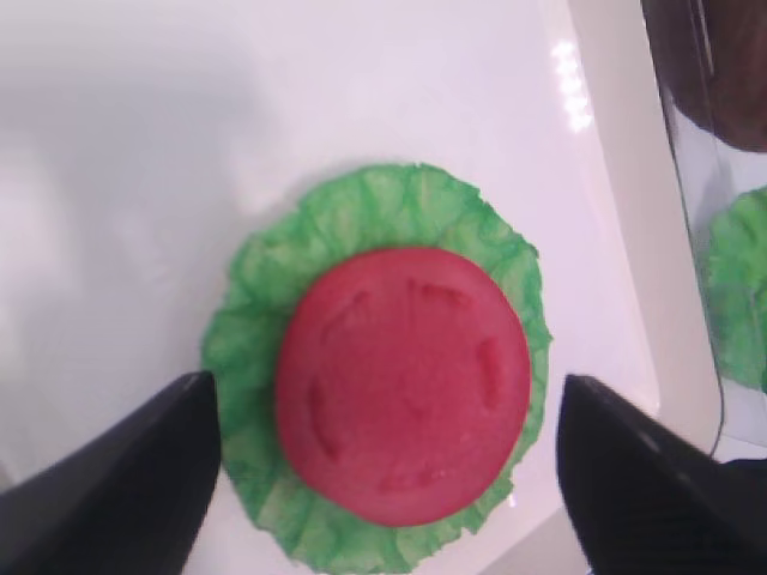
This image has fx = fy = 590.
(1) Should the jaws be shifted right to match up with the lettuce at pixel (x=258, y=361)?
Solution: nope
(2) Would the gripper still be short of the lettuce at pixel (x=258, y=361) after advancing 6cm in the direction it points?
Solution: nope
